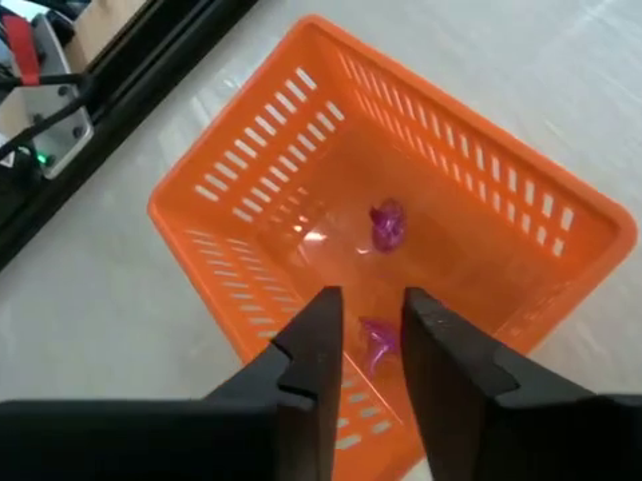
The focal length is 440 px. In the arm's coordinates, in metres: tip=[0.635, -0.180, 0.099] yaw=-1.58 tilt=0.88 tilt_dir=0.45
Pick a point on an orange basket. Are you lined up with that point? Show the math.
Orange basket: pixel (339, 135)
Where the gripper would land if it went straight down: (459, 356)
Error right in the image ~ -0.047 m
Error up in the image ~ 0.112 m
Image right, in the arm's axes = (cos(yaw), sin(yaw)) = (cos(-1.58), sin(-1.58)) = (-0.009, -1.000)
Image up, in the arm's axes = (-sin(yaw), cos(yaw)) = (1.000, -0.009)
Move = error right * image right + error up * image up = -0.047 * (-0.009, -1.000) + 0.112 * (1.000, -0.009) = (0.112, 0.046) m
Goal = tip + move = (0.635, -0.180) + (0.112, 0.046) = (0.747, -0.134) m
Length of the move = sqrt(0.112**2 + 0.046**2) = 0.121 m
Lined up (within 0.02 m)? 0.121 >= 0.02, so no
